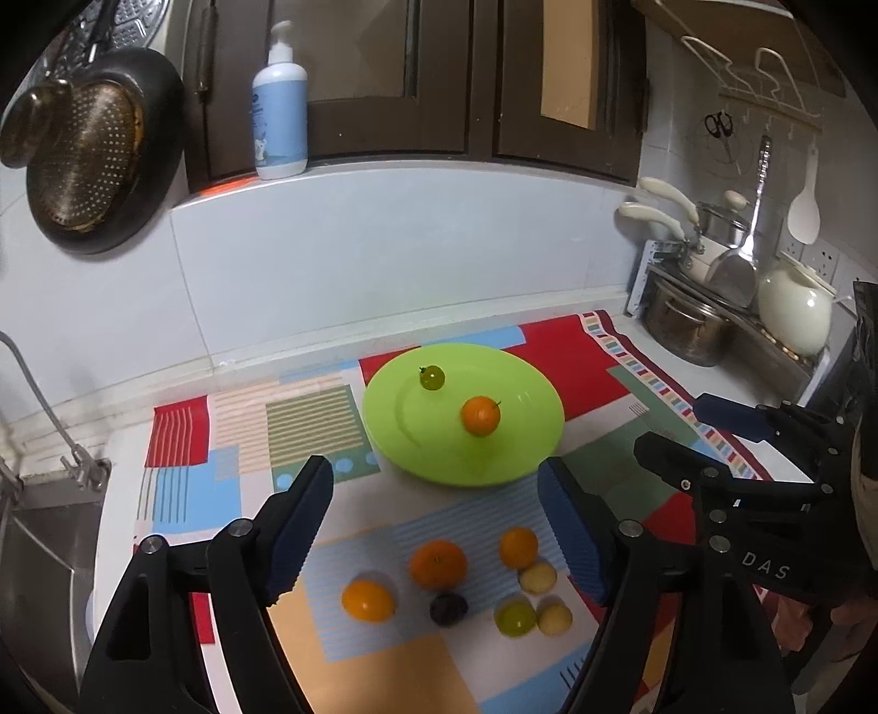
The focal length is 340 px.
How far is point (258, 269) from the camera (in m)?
0.32
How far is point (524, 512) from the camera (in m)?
0.27
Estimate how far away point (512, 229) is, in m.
0.41
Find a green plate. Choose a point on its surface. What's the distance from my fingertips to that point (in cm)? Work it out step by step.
Where the fingertips would meet: pixel (434, 460), depth ≈ 13.1 cm
Green plate: pixel (416, 425), depth ≈ 34.7 cm
Forward = object depth - fingertip depth = 34.7 - 13.1 = 21.6 cm
Right of the fingertips ≈ -2.0 cm
Down from the fingertips ≈ 2.0 cm
Distance = √(forward² + right² + down²) = √(21.6² + (-2.0)² + 2.0²) = 21.8 cm
